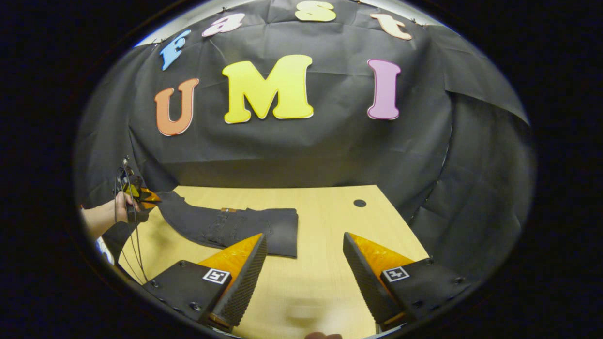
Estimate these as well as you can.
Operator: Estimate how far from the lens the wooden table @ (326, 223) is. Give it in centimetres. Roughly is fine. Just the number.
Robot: 51
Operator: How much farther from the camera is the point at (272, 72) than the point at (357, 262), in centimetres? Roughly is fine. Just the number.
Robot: 40
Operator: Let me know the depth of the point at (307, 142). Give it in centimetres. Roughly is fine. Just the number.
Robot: 61
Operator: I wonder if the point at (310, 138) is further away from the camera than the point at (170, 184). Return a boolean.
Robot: False
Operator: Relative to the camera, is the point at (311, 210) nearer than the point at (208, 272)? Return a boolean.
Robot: False
